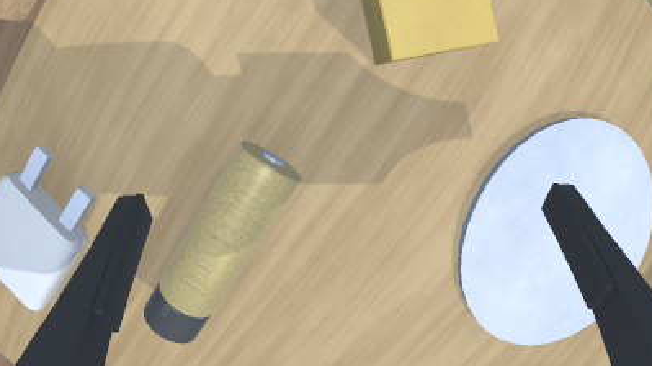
distance gripper fingertips→the coaster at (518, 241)? (Unit: meters)
0.072 m
the depth at the battery? (Unit: meters)
0.112 m
Do we move right or left to line up with the battery?
Left
What's the horizontal offset of the charger from the tool tip in this view? (Unit: meters)
0.109 m left
